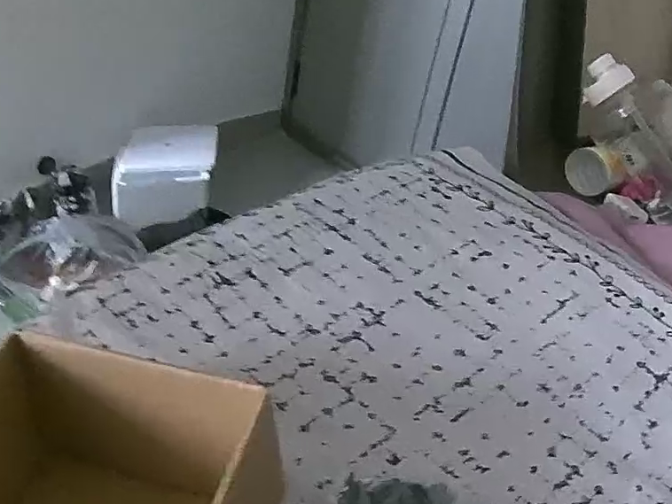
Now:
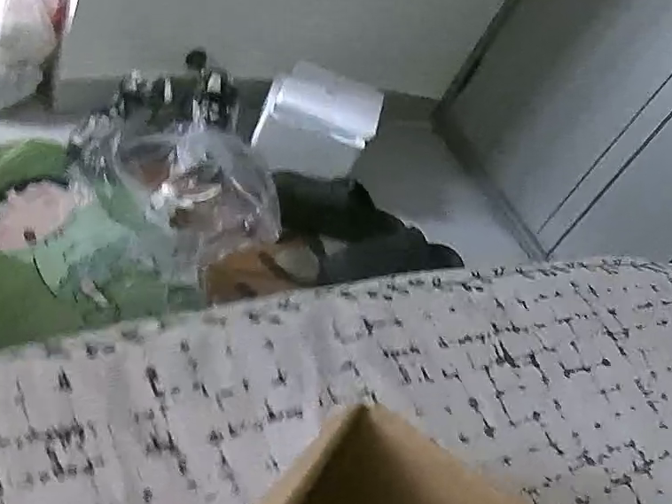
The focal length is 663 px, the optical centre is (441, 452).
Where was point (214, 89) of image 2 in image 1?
[65, 184]
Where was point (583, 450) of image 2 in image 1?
[306, 325]
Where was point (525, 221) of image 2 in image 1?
hidden
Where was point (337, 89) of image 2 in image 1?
[173, 140]
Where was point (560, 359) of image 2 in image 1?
[279, 264]
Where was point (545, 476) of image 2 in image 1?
[265, 355]
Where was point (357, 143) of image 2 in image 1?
[202, 176]
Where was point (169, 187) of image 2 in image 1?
[56, 279]
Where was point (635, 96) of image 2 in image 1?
[429, 30]
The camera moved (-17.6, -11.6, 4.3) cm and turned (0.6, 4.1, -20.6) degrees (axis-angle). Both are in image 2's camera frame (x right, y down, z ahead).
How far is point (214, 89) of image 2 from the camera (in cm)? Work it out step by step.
In image 1: (65, 184)
Lens distortion: too large to triangulate
Depth ≈ 94.2 cm
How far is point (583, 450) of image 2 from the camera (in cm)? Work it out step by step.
In image 1: (306, 325)
Lens distortion: small
Corrected for the turn = (306, 325) rotated by (-0.6, -4.1, 20.6) degrees = (310, 282)
Parallax in x = 310 - 583 = -273 px
Pixels from centre = 310 - 441 = -131 px
Depth = (focal length × move right - pixels from centre × move ahead) / parallax = (663 × (-17.6) - (-131) × 4.3) / (-273) = (-11668.8 - (-563.3)) / (-273) = -11105.5 / (-273) = 40.7 cm
